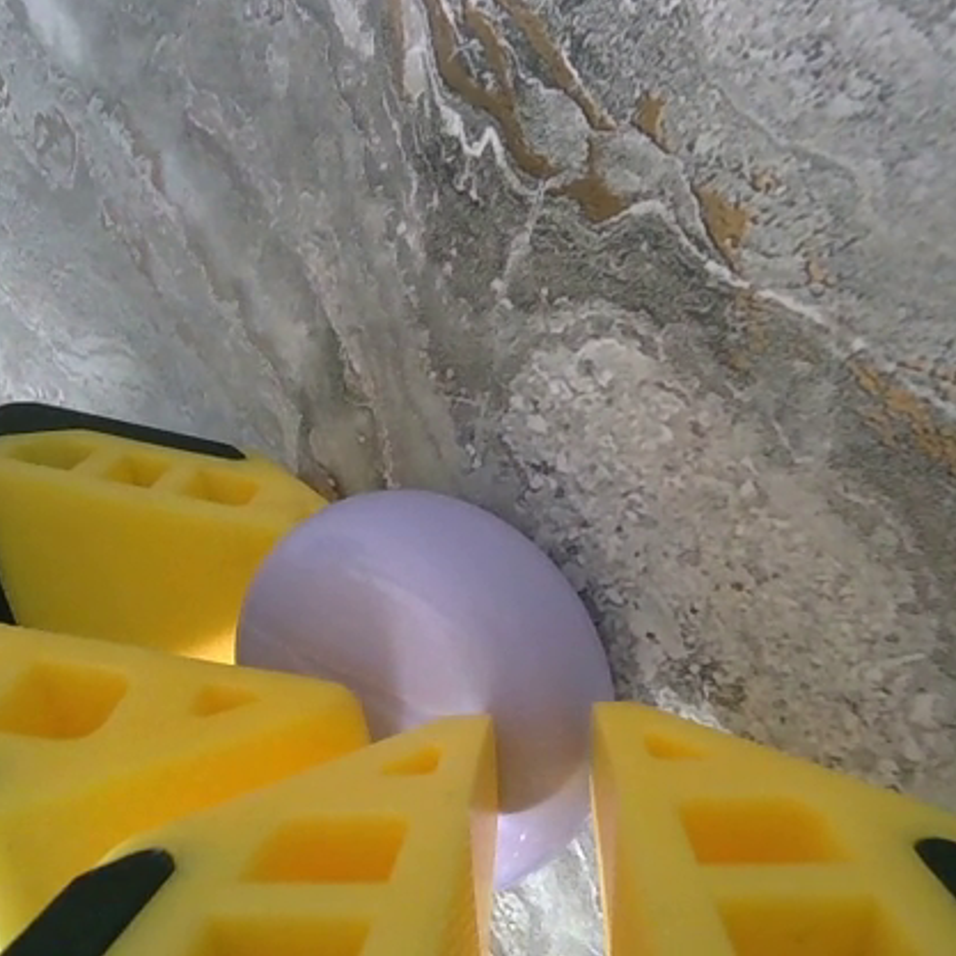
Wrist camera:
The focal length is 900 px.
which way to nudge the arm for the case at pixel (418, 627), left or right Relative to my fingers, the case at pixel (418, 627) is on my left.
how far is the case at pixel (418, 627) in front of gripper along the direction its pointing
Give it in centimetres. Along where the gripper points, the separation between its tips and the case at pixel (418, 627) is 0.6 cm.
